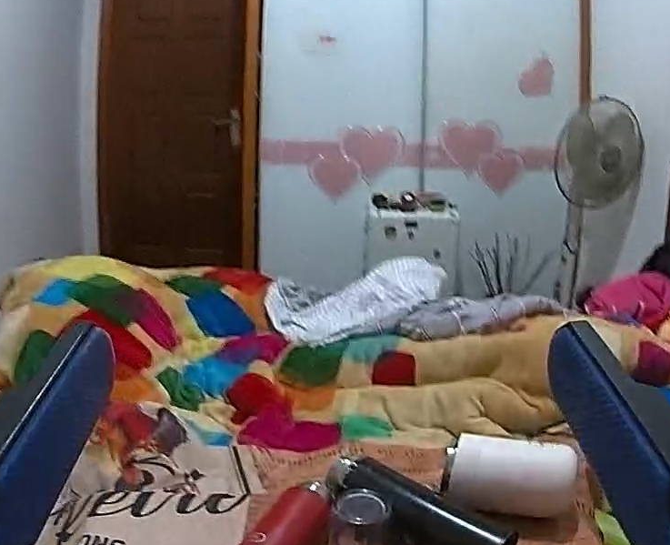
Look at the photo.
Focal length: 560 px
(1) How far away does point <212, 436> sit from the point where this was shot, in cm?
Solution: 86.3 cm.
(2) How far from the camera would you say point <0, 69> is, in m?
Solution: 1.838 m.
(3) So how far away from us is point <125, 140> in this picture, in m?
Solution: 2.848 m.
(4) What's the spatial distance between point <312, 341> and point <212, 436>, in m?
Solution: 0.364 m.
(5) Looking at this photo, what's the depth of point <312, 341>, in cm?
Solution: 117.2 cm.
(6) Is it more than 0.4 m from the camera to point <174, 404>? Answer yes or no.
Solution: Yes.
